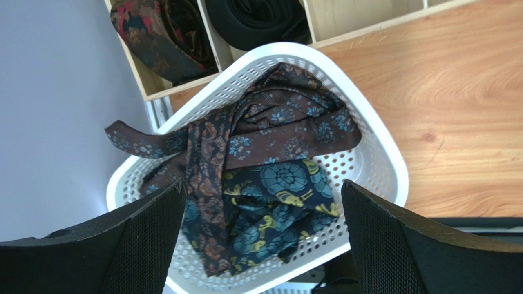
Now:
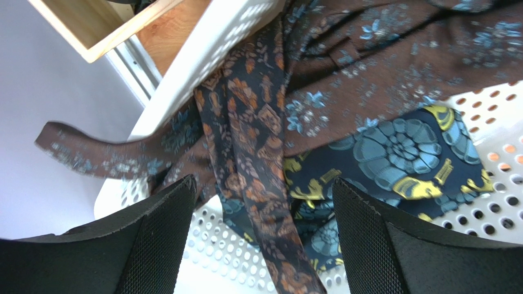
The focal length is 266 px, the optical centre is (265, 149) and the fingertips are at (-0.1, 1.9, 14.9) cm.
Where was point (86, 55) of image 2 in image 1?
[145, 98]
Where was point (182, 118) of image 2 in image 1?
[179, 133]
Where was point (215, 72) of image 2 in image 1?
[201, 119]
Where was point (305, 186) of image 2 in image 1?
[232, 187]
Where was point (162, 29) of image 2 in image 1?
[183, 97]
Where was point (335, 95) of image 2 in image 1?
[255, 141]
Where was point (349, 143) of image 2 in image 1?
[260, 168]
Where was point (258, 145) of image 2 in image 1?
[212, 156]
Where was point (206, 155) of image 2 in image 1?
[185, 163]
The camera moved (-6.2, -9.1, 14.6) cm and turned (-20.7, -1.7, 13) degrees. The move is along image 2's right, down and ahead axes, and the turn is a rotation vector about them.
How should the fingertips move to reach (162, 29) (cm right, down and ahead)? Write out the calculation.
Same point in image 1: (183, 97)
Lens distortion: small, but there's too little parallax to triangulate reliably
Estimated depth ≈ 19.2 cm
Right of the camera ≈ -7.5 cm
Down from the camera ≈ -8.8 cm
From the fingertips = (right, down, depth) − fingertips = (-7.5, -8.8, 19.2) − (-0.1, 1.9, 14.9) = (-7.4, -10.7, 4.3) cm
Would the fingertips close on that exact spot? no
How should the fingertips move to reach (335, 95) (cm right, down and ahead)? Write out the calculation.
Same point in image 1: (255, 141)
Lens distortion: small
Corrected for the turn = (255, 141) rotated by (20.7, 1.7, -13) degrees = (249, 42)
Parallax in x = 249 − 335 = -86 px
Pixels from centre = 249 − 265 = -16 px
Depth = (focal length × move right − pixels from centre × move ahead) / parallax = (266 × (-6.2) − (-16) × 14.6) / (-86) = (-1649.2 − (-233.6)) / (-86) = -1415.6 / (-86) = 16.5 cm
Right of the camera = (x − centre x) × depth / focal length = (335 − 265) × 16.5 / 266 = 4.3 cm
Down from the camera = (y − centre y) × depth / focal length = (95 − 149) × 16.5 / 266 = -3.3 cm
From the fingertips = (right, down, depth) − fingertips = (4.3, -3.3, 16.5) − (-0.1, 1.9, 14.9) = (4.4, -5.2, 1.6) cm
Would the fingertips close on that exact spot? no
